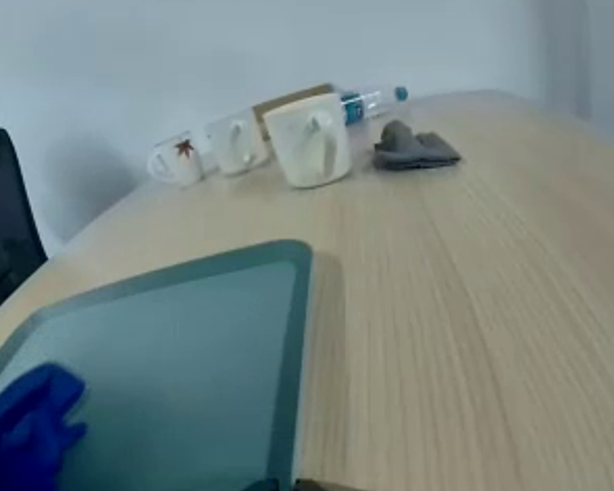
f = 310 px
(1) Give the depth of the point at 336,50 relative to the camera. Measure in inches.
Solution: 29.4 inches
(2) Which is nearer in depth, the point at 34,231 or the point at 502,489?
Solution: The point at 502,489
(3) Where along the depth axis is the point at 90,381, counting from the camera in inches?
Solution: 6.5 inches
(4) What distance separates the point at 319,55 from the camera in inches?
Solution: 29.7 inches
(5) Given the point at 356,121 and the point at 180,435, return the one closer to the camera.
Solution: The point at 180,435
